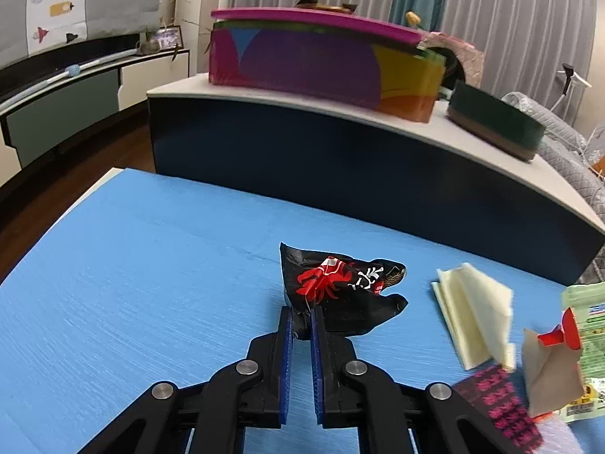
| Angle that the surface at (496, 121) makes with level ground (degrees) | 85 degrees |
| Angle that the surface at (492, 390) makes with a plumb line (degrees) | 59 degrees |
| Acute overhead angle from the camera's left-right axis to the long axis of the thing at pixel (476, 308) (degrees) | 80 degrees |
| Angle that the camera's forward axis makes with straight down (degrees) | 51 degrees |
